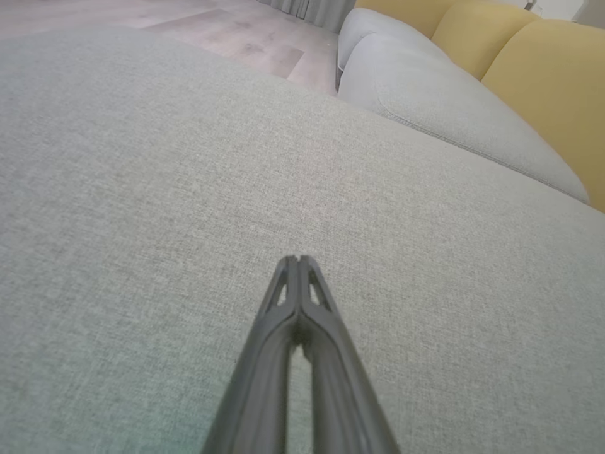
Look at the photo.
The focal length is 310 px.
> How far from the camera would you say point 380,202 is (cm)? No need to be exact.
~23 cm.
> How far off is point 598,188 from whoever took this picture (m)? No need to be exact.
~0.72 m.
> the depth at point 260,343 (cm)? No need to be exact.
~7 cm.
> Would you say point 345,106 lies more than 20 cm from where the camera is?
Yes.
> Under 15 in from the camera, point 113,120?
Yes.
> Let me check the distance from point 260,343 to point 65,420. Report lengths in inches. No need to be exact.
~4 in.
